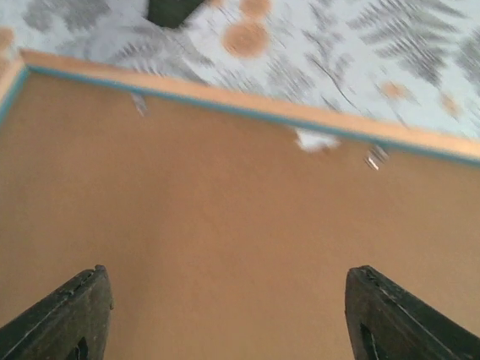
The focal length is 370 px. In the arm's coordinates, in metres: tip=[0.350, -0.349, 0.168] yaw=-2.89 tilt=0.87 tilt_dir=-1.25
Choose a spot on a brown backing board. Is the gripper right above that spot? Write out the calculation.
Brown backing board: pixel (227, 222)
Spot straight below the gripper: (247, 308)
Error right in the picture ≈ -0.012 m
Error up in the picture ≈ 0.056 m
Picture right, in the arm's axes = (cos(yaw), sin(yaw)) = (cos(-2.89), sin(-2.89)) = (-0.969, -0.249)
Picture up, in the arm's axes = (-sin(yaw), cos(yaw)) = (0.249, -0.969)
Move = error right × picture right + error up × picture up = -0.012 × (-0.969, -0.249) + 0.056 × (0.249, -0.969) = (0.026, -0.051) m
New position = tip + move = (0.350, -0.349) + (0.026, -0.051) = (0.376, -0.400) m
Length of the move = √(0.026² + (-0.051)²) = 0.057 m
Lined up (within 0.02 m)? 0.057 ≥ 0.02, so no
